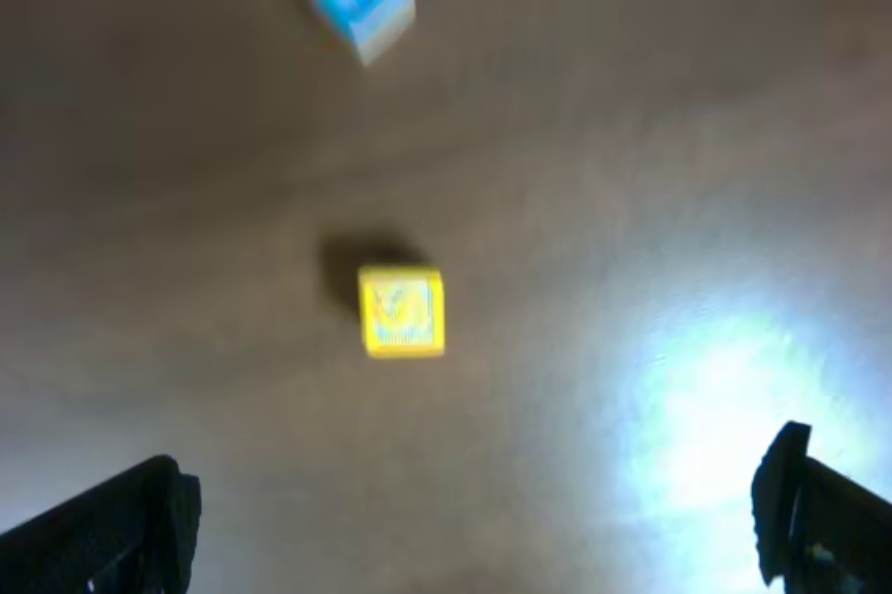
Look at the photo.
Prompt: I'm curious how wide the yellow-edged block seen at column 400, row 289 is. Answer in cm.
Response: Best guess: 3.2 cm.

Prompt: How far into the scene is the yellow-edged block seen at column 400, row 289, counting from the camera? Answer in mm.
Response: Maybe 209 mm.

